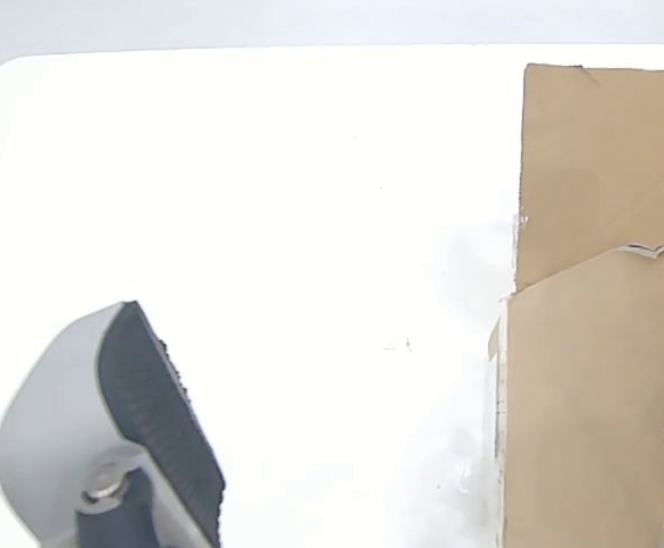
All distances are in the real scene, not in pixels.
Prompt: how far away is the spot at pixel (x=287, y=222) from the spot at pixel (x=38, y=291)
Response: It comes to 22.8 cm.

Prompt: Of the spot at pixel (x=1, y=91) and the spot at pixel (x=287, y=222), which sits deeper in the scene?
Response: My answer is the spot at pixel (x=1, y=91).

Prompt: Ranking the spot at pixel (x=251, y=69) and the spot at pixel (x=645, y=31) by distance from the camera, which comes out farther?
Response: It's the spot at pixel (x=645, y=31).

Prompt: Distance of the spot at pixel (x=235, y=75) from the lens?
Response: Maybe 53.7 cm.

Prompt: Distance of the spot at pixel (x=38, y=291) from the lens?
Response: Roughly 51.8 cm from the viewpoint.

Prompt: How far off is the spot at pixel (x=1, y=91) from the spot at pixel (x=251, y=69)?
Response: Just about 24.5 cm.

